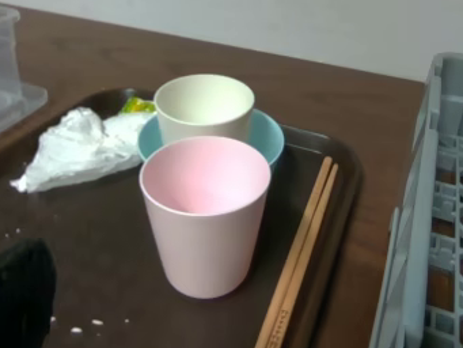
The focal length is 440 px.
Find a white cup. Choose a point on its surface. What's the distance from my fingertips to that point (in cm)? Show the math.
Where the fingertips would meet: pixel (262, 272), depth: about 9.5 cm
White cup: pixel (205, 101), depth: about 35.7 cm
Forward = object depth - fingertip depth = 35.7 - 9.5 = 26.2 cm
Right of the fingertips: about -4.6 cm
Down from the fingertips: about -4.3 cm
Total distance = sqrt(forward^2 + right^2 + down^2) = sqrt(26.2^2 + (-4.6)^2 + (-4.3)^2) = 26.9 cm
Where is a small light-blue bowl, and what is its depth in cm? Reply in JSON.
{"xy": [265, 140], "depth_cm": 37.4}
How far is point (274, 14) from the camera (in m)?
0.631
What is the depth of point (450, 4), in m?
0.546
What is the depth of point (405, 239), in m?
0.223
